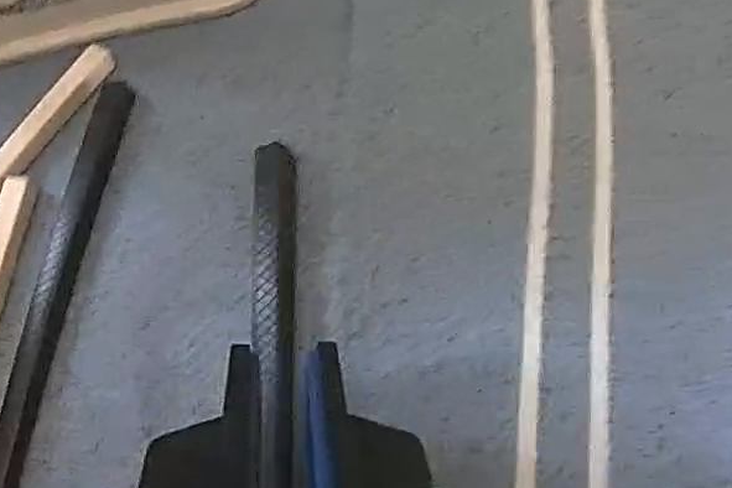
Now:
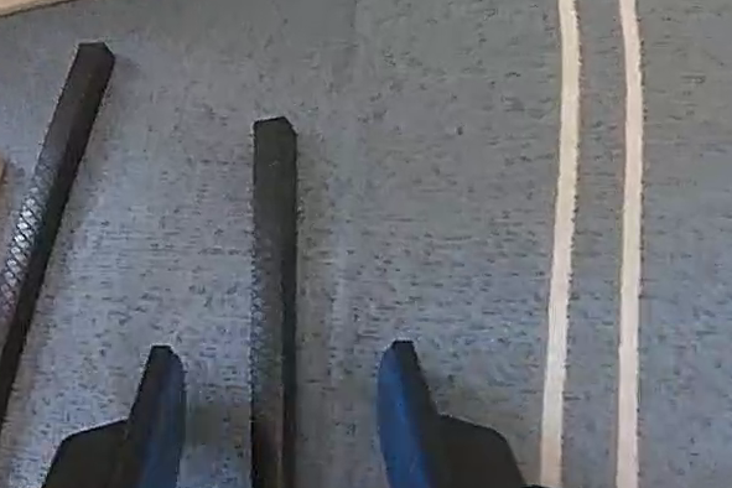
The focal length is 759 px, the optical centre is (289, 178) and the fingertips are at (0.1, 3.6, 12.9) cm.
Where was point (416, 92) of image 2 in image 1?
[407, 115]
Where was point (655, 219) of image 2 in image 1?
[625, 224]
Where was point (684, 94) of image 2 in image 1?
[658, 108]
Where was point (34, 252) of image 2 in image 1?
[64, 267]
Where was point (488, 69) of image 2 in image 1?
[473, 92]
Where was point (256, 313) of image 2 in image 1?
[258, 318]
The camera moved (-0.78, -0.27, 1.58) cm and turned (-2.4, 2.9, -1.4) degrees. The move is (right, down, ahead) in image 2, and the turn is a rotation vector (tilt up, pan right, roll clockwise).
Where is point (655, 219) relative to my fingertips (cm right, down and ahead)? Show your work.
Same point in image 1: (625, 224)
Lens distortion: too large to triangulate
Depth by eye ≈ 12.6 cm
Right of the camera ≈ 6.6 cm
Down from the camera ≈ 0.8 cm
Offset = (right, down, depth) - fingertips = (6.6, 0.8, 12.6) - (0.1, 3.6, 12.9) = (6.5, -2.8, -0.3) cm
Is that point where the fingertips would close? no
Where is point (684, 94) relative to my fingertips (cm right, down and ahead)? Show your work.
Same point in image 1: (658, 108)
Lens distortion: too large to triangulate
Depth by eye ≈ 13.4 cm
Right of the camera ≈ 7.8 cm
Down from the camera ≈ -1.6 cm
Offset = (right, down, depth) - fingertips = (7.8, -1.6, 13.4) - (0.1, 3.6, 12.9) = (7.7, -5.2, 0.5) cm
Is that point where the fingertips would close? no
